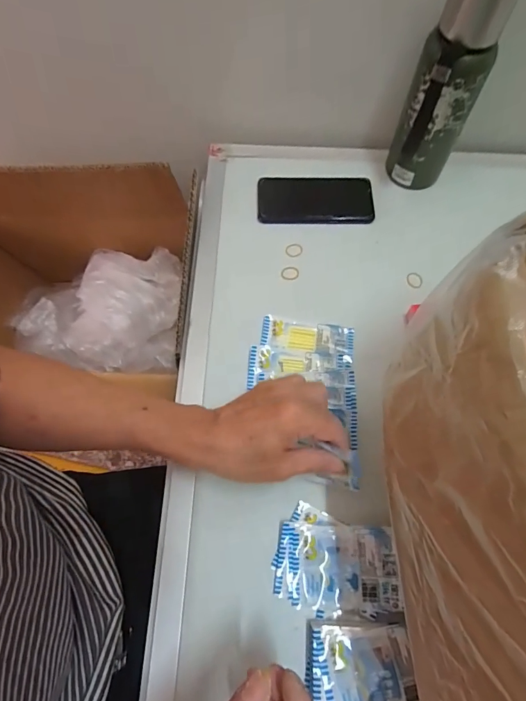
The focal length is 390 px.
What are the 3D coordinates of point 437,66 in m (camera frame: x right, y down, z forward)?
(0.178, -0.279, 0.439)

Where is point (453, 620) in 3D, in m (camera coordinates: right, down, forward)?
(0.102, 0.146, 0.187)

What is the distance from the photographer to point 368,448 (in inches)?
17.06

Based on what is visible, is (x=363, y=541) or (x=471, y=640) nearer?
(x=471, y=640)

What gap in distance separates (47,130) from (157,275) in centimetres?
24.2

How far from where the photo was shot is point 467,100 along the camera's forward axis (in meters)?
0.467

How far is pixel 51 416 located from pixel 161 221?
1.454 feet

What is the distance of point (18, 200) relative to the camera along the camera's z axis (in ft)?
2.032

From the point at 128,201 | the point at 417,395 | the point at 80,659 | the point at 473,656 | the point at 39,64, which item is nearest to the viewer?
the point at 473,656

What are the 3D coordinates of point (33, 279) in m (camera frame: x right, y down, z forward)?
(-0.481, -0.136, 0.860)

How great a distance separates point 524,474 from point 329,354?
11.29 inches

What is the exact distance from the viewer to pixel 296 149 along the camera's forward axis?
23.63 inches

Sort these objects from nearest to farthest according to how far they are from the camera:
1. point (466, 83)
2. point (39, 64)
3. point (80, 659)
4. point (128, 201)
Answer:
1. point (80, 659)
2. point (466, 83)
3. point (39, 64)
4. point (128, 201)

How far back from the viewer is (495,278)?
20.0 cm

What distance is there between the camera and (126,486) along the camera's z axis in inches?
27.46

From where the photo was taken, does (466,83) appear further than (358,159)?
No

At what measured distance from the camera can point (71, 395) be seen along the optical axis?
321 millimetres

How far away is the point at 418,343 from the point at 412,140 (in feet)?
1.183

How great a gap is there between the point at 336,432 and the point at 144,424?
0.522 feet

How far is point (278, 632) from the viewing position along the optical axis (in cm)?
31.6

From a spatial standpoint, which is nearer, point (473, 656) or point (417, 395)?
point (473, 656)

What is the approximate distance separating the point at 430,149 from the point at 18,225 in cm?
64.6

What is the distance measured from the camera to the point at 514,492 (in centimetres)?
15.9
